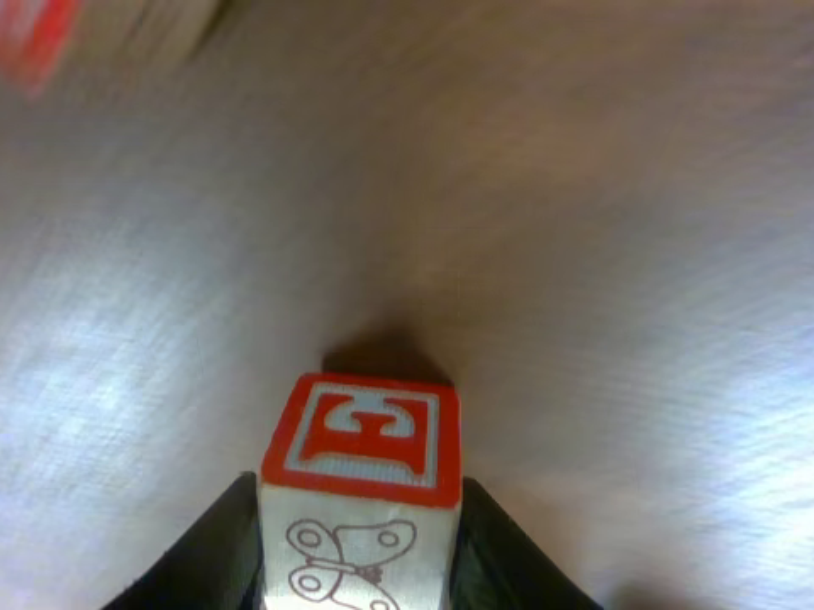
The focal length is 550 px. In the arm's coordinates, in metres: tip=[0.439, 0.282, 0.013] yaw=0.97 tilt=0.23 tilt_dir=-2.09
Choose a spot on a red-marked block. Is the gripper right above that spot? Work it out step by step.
Red-marked block: at (365, 443)
Going straight down, the gripper lands at: (353, 505)
Error right in the image ≈ 0.002 m
Error up in the image ≈ 0.013 m
Image right, in the arm's axes = (cos(yaw), sin(yaw)) = (cos(0.97), sin(0.97)) = (0.565, 0.825)
Image up, in the arm's axes = (-sin(yaw), cos(yaw)) = (-0.825, 0.565)
Move = error right × image right + error up × image up = 0.002 × (0.565, 0.825) + 0.013 × (-0.825, 0.565) = (-0.010, 0.009) m
Goal = tip + move = (0.439, 0.282) + (-0.010, 0.009) = (0.429, 0.291) m
Distance to move = √((-0.010)² + 0.009²) = 0.013 m
Lined up (within 0.02 m)? 0.013 < 0.02, so yes
